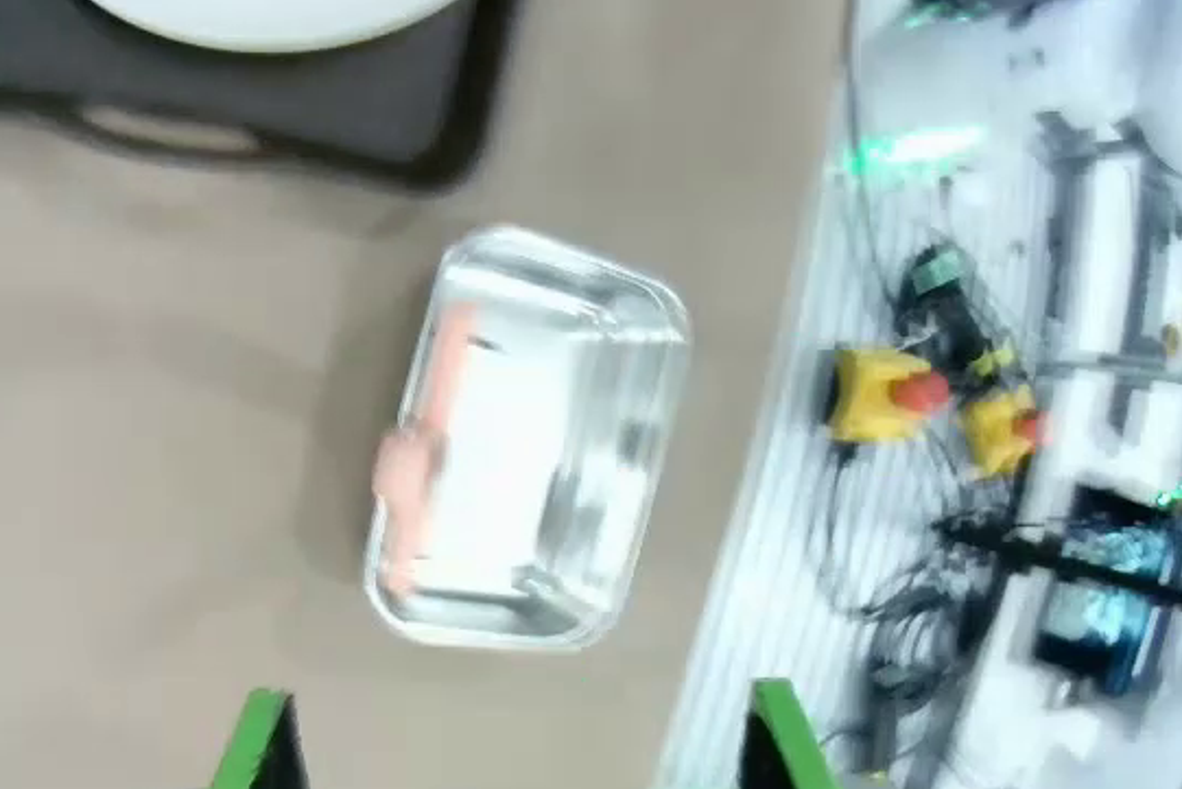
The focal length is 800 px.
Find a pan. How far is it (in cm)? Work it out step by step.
Pixel: (632, 449)
Endpoints: (467, 648), (584, 249)
Size in the image = √((584 − 467)² + (648 − 249)²) = 416 px
True size ≈ 19.0 cm
Distance from the camera = focal length × true size / size in the image = 800 × 19.0 / 416 = 36.5 cm
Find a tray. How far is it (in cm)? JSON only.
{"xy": [250, 136], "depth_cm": 32.8}
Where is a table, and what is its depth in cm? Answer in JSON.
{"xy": [73, 495], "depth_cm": 33.0}
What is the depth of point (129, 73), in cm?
29.8
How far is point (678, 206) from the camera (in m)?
0.42
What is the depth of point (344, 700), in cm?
40.4
